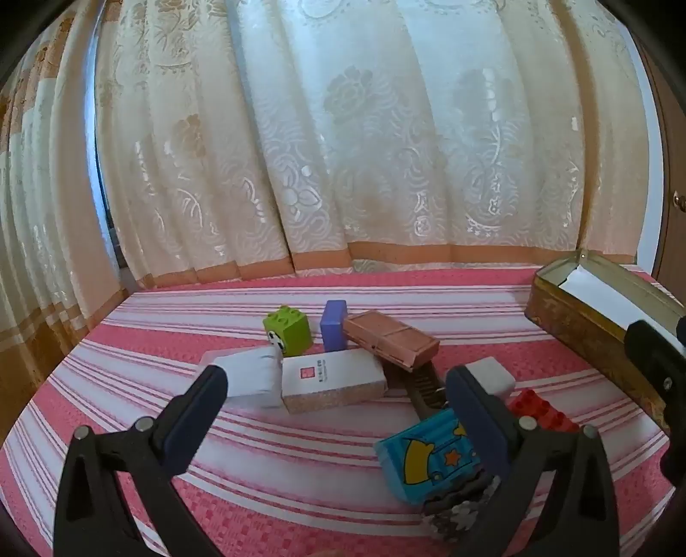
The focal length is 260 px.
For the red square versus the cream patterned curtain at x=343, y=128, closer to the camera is the red square.
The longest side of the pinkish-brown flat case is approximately 7.8 cm.
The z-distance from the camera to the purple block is 22.8 cm.
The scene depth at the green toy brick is 23.2 cm.
